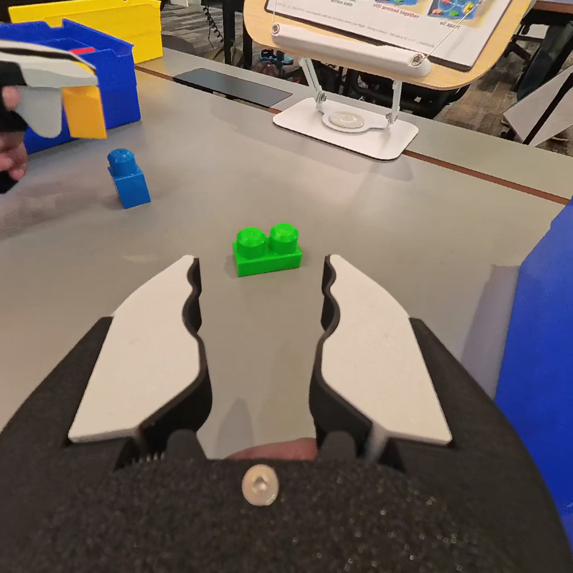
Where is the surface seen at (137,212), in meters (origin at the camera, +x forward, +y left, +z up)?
(0.329, 0.175, 0.085)

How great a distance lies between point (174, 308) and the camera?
91 mm

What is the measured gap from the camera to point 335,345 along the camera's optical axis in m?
0.08

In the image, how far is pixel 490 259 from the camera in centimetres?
34.0

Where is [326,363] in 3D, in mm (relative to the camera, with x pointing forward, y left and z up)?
(77, -10, -20)

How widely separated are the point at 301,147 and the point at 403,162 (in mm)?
158

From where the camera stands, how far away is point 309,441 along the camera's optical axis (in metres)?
0.20

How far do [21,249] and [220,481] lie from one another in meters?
0.35

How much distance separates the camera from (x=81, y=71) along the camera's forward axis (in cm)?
23.8

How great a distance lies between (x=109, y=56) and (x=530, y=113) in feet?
7.61

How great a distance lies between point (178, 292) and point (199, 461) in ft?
0.19

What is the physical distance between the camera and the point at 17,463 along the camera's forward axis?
5.2cm

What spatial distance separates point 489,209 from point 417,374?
41.6 centimetres

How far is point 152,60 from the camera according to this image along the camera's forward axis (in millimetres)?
682

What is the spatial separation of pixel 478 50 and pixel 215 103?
0.42 m

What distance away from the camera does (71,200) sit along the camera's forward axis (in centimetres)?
33.1

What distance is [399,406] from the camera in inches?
2.70

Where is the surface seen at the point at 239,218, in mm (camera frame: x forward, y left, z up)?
(343, 58, 80)
